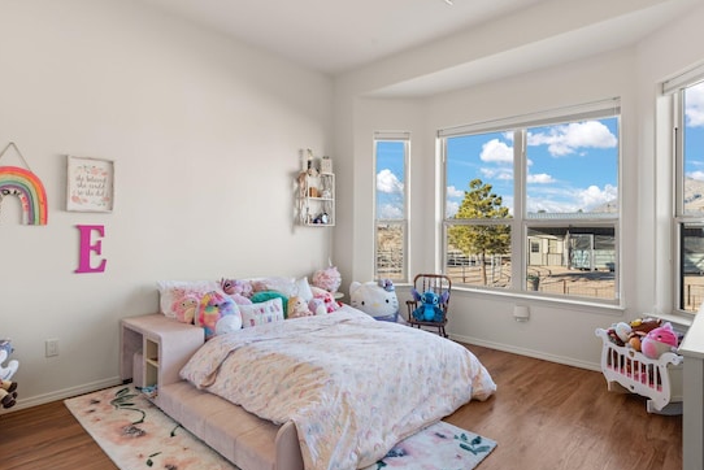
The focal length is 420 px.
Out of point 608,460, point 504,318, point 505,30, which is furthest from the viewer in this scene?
point 504,318

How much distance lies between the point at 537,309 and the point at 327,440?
9.24 feet

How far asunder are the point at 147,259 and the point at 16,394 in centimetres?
118

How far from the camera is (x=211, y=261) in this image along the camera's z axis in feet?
12.4

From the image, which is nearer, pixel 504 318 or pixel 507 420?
pixel 507 420

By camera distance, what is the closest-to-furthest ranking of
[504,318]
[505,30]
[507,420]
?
[507,420] → [505,30] → [504,318]

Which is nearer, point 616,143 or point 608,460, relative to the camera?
point 608,460

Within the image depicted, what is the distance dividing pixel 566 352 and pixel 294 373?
9.10 feet

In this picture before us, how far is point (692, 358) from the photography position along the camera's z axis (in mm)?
1434

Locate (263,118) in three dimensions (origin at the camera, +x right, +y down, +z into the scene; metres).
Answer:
(-0.90, -1.17, 4.19)

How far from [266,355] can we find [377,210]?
269 centimetres

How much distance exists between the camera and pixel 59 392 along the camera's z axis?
296 cm

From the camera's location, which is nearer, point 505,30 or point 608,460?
point 608,460

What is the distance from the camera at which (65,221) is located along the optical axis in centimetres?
296

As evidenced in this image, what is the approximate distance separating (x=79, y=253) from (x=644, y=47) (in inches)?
183

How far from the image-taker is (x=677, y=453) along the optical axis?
2312mm

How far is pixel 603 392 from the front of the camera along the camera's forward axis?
10.4 ft

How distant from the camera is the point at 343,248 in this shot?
4837mm

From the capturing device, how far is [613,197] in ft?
12.4

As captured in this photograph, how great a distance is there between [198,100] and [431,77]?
223 cm

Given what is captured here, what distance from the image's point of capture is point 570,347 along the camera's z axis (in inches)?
151

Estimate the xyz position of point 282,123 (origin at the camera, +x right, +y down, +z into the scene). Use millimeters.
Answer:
(-732, -1169, 4377)

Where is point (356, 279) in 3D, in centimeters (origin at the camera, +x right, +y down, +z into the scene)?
(5, 50, 473)
